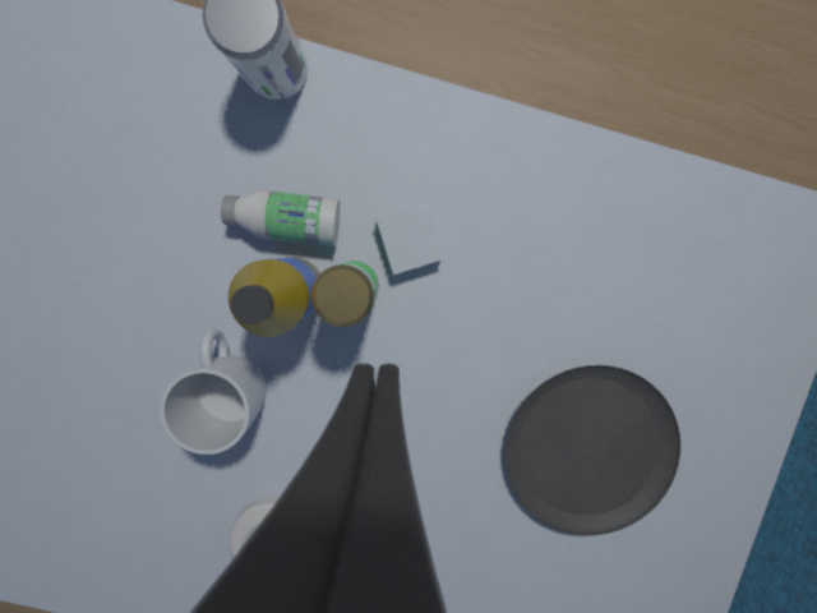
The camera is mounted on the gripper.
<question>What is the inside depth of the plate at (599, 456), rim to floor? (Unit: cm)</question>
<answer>1.2 centimeters</answer>
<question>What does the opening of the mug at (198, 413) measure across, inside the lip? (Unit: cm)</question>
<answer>7.7 centimeters</answer>
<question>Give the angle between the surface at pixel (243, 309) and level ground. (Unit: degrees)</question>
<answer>0°</answer>
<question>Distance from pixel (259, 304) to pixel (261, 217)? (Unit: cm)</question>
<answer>14.4 centimeters</answer>
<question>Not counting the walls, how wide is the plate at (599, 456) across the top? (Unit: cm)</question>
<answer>19.8 centimeters</answer>
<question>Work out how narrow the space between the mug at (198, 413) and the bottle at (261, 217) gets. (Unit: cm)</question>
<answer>10.3 centimeters</answer>
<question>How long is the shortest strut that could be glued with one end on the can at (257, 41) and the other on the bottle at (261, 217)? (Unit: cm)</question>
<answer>9.5 centimeters</answer>
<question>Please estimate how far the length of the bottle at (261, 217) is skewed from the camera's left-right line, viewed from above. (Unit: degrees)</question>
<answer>7°</answer>
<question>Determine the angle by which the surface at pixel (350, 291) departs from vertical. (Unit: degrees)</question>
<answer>90°</answer>
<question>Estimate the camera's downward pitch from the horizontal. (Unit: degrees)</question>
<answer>83°</answer>
